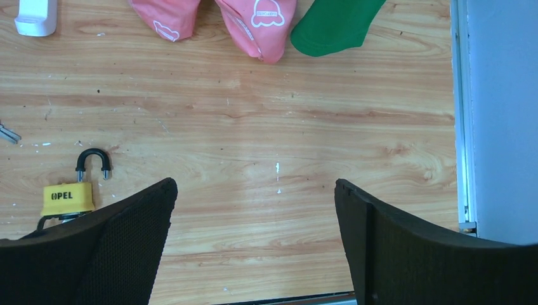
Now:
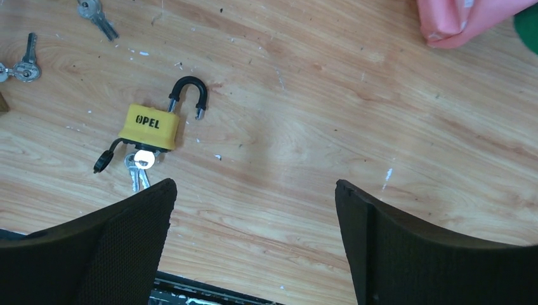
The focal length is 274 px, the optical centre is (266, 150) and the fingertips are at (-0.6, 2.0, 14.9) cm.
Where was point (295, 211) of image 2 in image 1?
[213, 223]
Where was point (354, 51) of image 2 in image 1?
[214, 85]
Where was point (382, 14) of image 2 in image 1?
[226, 51]
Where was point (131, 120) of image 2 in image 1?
[48, 199]
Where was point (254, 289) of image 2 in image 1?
[202, 299]
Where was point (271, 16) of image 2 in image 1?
[140, 82]
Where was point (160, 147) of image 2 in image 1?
[79, 212]
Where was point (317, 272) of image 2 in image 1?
[250, 266]
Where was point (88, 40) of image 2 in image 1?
out of view
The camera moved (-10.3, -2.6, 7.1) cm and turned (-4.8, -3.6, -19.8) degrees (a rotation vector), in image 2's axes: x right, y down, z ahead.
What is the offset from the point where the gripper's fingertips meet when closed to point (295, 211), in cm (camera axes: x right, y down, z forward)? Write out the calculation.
In image 1: (213, 223)
Lens distortion: small
Corrected for the turn = (213, 223) rotated by (4.8, 3.6, 19.8) degrees = (214, 180)
Parallax in x = 214 - 295 = -81 px
Pixels from centre = 214 - 266 = -52 px
Depth = (focal length × move right - pixels from centre × move ahead) / parallax = (274 × (-10.3) - (-52) × 7.1) / (-81) = (-2822.2 - (-369.2)) / (-81) = -2453 / (-81) = 30.3 cm
Right of the camera = (x - centre x) × depth / focal length = (295 - 266) × 30.3 / 274 = 3.2 cm
Down from the camera = (y - centre y) × depth / focal length = (211 - 150) × 30.3 / 274 = 6.7 cm
Offset = (right, down, depth) - fingertips = (3.2, 6.7, 30.3) - (-0.6, 2.0, 14.9) = (3.8, 4.7, 15.4) cm
Would the fingertips close on that exact spot? no
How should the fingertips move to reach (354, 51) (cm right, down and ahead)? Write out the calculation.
In image 1: (214, 85)
Lens distortion: small
Corrected for the turn = (214, 85) rotated by (4.8, 3.6, 19.8) degrees = (260, 50)
Parallax in x = 260 - 354 = -94 px
Pixels from centre = 260 - 266 = -6 px
Depth = (focal length × move right - pixels from centre × move ahead) / parallax = (274 × (-10.3) - (-6) × 7.1) / (-94) = (-2822.2 - (-42.6)) / (-94) = -2779.6 / (-94) = 29.6 cm
Right of the camera = (x - centre x) × depth / focal length = (354 - 266) × 29.6 / 274 = 9.5 cm
Down from the camera = (y - centre y) × depth / focal length = (51 - 150) × 29.6 / 274 = -10.7 cm
Offset = (right, down, depth) - fingertips = (9.5, -10.7, 29.6) - (-0.6, 2.0, 14.9) = (10.1, -12.7, 14.7) cm
Would the fingertips close on that exact spot? no
